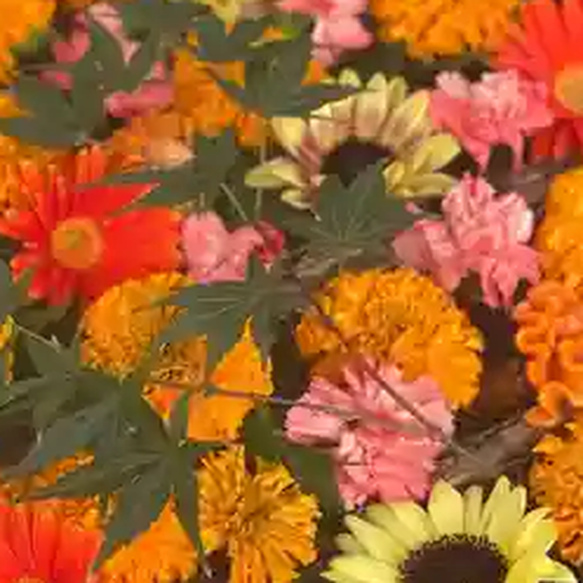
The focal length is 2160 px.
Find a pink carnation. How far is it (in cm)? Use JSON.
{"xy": [374, 431], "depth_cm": 72.2}
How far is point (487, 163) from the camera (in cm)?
81.9
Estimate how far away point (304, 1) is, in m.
0.851
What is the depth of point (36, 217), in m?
0.769
